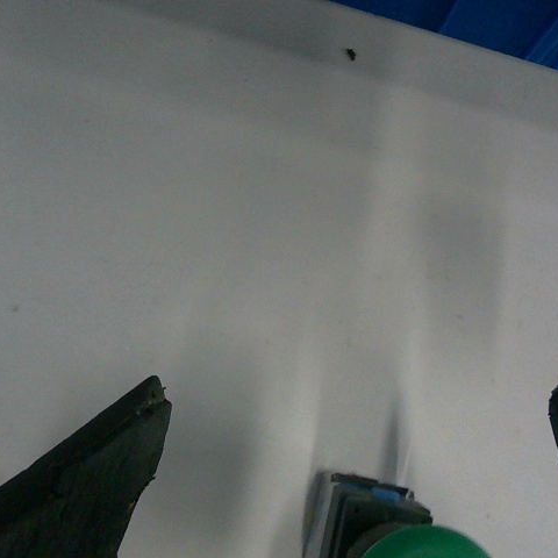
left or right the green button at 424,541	Right
